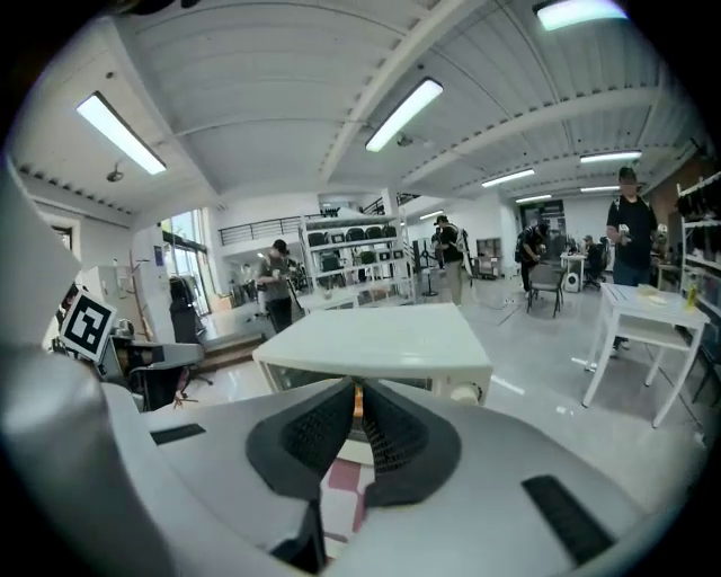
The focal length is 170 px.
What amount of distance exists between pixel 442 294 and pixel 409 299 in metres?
1.023

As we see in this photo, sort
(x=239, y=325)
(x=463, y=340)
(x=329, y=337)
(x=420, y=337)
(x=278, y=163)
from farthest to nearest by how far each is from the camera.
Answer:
(x=239, y=325), (x=278, y=163), (x=329, y=337), (x=420, y=337), (x=463, y=340)

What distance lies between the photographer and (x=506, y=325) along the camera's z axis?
2079mm

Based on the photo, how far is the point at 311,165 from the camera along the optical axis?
2.413 meters

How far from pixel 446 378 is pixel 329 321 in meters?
0.306

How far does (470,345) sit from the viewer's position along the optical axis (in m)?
0.231

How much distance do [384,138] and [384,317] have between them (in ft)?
7.213

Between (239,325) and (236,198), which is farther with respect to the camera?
(239,325)

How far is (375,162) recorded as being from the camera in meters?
2.689

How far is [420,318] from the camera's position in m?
0.367

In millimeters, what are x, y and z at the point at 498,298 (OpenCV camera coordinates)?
(3019, 134, 3112)

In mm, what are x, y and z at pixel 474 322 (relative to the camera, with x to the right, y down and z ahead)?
(1824, 495, 2389)

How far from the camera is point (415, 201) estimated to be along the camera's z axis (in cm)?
465.9

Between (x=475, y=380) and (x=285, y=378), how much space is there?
1.269ft

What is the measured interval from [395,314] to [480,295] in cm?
406.9

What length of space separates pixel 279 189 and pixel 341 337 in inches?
126.66

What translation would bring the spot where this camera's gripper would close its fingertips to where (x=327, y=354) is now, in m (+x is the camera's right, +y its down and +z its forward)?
(-0.051, 0.055, 0.174)

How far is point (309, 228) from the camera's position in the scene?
2.552 metres

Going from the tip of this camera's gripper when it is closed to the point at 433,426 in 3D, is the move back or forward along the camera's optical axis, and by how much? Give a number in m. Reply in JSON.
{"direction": "back", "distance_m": 0.055}

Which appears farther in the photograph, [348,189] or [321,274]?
[348,189]

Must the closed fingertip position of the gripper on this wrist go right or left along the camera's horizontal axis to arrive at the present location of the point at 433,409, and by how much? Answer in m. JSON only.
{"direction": "right", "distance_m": 0.038}

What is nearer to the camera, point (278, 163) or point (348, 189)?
point (278, 163)

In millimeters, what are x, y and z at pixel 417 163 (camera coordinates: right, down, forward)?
(1143, -2592, 2849)

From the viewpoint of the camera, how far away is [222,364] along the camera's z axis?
6.317 feet

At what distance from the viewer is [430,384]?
0.215 meters

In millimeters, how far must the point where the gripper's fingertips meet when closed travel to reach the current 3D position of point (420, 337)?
216

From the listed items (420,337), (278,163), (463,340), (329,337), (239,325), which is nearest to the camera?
(463,340)
